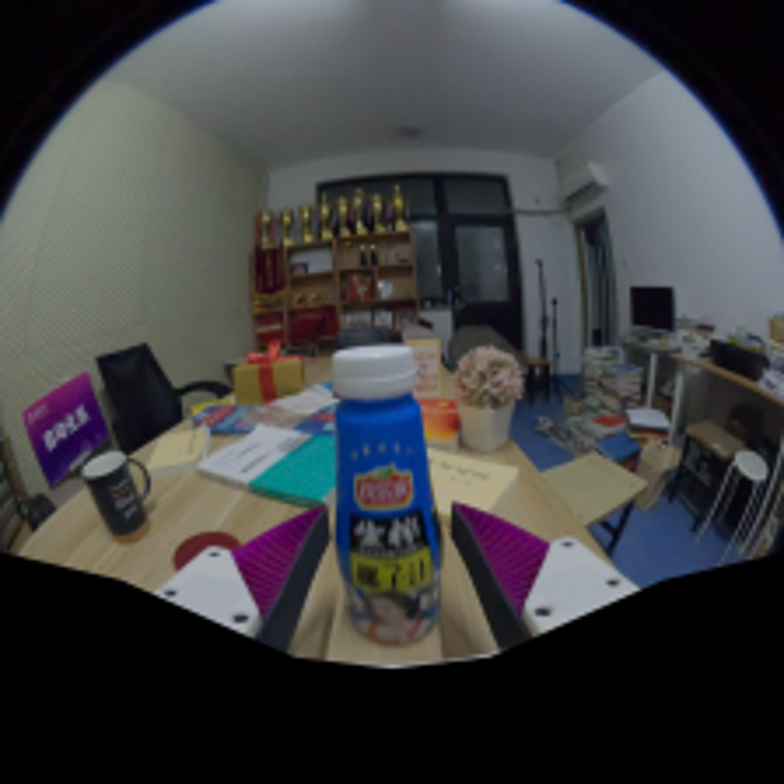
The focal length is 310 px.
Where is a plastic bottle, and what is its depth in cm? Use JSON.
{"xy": [386, 533], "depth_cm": 13.9}
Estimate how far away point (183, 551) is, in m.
0.250
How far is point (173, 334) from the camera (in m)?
1.746
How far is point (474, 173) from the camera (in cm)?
291.5
